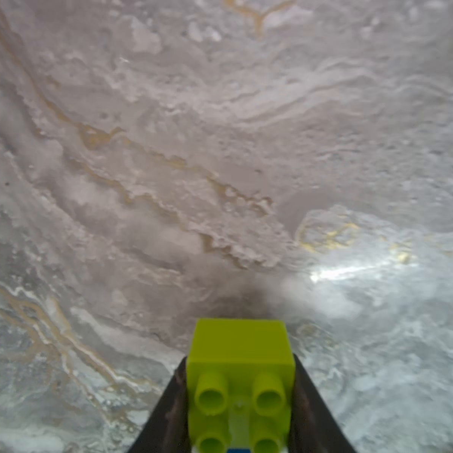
Lining up the fingers on the stepped lime green lego block at (241, 365) means moving them 0.00 meters to the right and 0.02 meters up.
The camera is separated from the stepped lime green lego block at (241, 365) by 0.08 meters.
